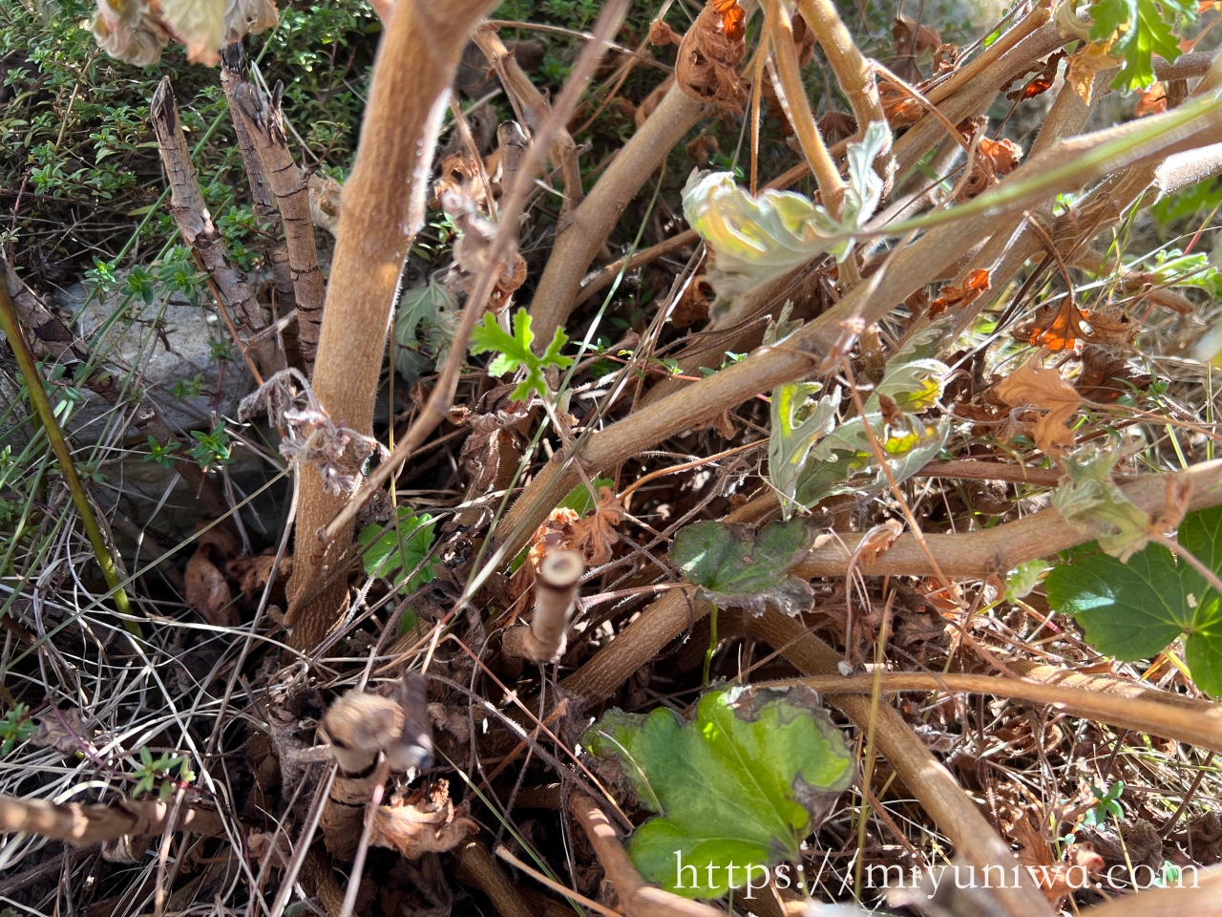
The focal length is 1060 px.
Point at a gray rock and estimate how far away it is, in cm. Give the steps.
Location: (156, 357)
Endpoints: (52, 298), (241, 394)
Apparent span = sqrt((241 - 52)**2 + (394 - 298)**2) = 212 px
True span ~ 10.5 cm
Distance from the camera = focal length * true span / apparent span = 1060 * 10.5 / 212 = 52.5 cm
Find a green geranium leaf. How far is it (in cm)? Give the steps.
Location: (726, 784)
Endpoints: (628, 842), (846, 747)
Apparent span = sqrt((846 - 628)**2 + (842 - 747)**2) = 238 px
True span ~ 8.6 cm
Distance from the camera = focal length * true span / apparent span = 1060 * 8.6 / 238 = 38.3 cm
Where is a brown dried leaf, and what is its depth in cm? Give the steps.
Location: (422, 823)
Endpoints: (370, 832), (468, 816)
Apparent span = sqrt((468 - 370)**2 + (832 - 816)**2) = 99 px
True span ~ 3.4 cm
Distance from the camera = focal length * true span / apparent span = 1060 * 3.4 / 99 = 36.4 cm
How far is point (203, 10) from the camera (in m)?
0.304
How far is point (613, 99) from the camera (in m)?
0.575
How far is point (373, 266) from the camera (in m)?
0.339
